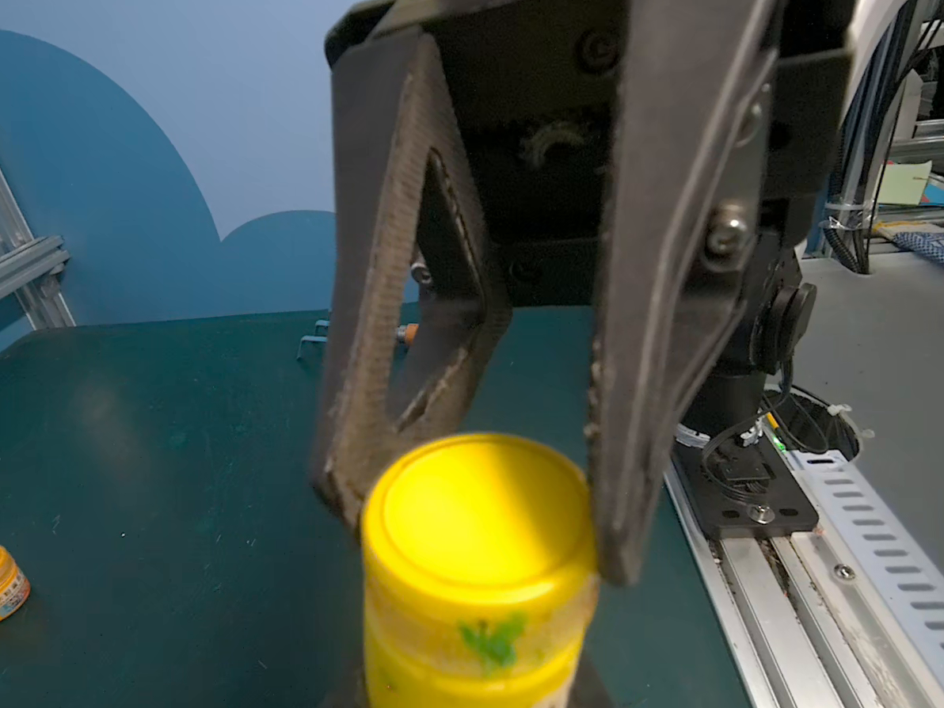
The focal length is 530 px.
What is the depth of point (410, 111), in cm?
9.6
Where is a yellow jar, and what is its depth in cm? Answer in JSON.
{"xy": [463, 675], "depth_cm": 6.2}
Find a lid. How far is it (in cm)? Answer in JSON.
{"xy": [477, 511], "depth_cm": 7.0}
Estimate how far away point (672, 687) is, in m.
0.265
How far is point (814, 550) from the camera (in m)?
0.322
